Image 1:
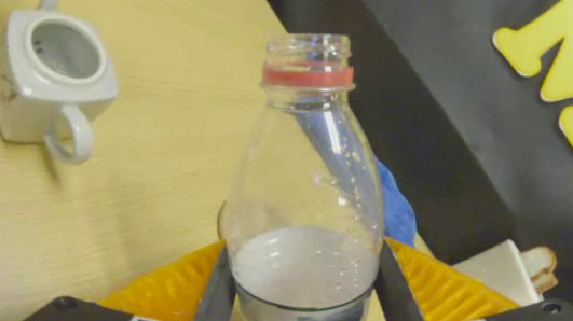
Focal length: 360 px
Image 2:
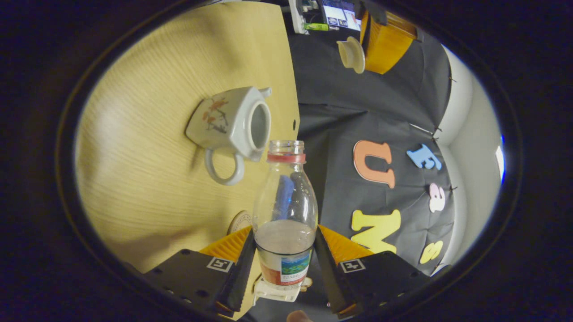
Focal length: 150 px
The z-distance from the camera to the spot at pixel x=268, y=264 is 11.3 centimeters.
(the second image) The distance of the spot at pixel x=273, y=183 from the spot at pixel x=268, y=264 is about 8.8 centimeters.
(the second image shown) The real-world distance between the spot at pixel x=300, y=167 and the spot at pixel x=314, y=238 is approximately 7.1 centimeters.
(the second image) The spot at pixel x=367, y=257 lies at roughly 6.9 centimeters from the camera.
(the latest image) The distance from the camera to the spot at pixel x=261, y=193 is 11.4 centimeters.
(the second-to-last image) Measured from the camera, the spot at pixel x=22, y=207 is 14.5 centimeters away.
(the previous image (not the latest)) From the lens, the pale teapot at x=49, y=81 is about 13.5 centimeters away.
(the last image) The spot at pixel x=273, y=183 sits 11.0 centimeters from the camera.
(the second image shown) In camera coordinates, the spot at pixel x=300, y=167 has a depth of 11.4 centimeters.
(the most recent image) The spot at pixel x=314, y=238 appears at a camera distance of 11.6 centimeters.
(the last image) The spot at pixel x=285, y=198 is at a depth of 10.7 centimeters.
